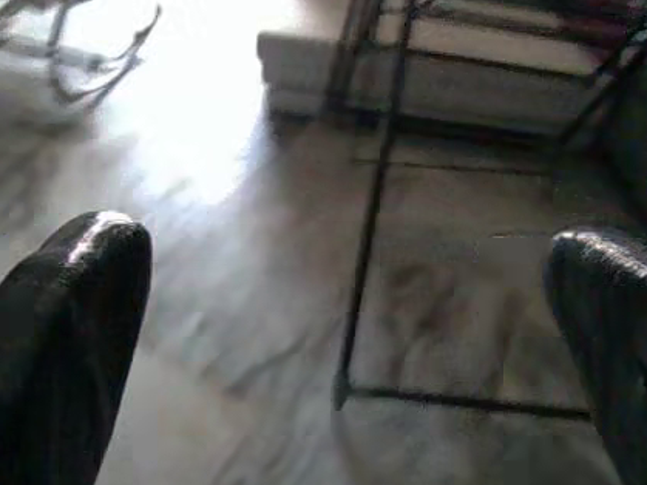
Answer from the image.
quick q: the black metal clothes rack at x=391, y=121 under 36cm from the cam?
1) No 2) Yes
1) No
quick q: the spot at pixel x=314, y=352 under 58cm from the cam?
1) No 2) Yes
1) No
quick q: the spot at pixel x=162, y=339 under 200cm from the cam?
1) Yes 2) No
1) Yes
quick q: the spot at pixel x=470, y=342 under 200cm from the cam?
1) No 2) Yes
2) Yes
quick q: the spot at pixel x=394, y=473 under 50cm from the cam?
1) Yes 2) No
2) No
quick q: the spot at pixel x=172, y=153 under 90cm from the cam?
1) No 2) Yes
1) No
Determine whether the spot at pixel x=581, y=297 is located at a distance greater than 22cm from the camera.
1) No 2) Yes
1) No
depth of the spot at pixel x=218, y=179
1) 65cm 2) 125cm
2) 125cm
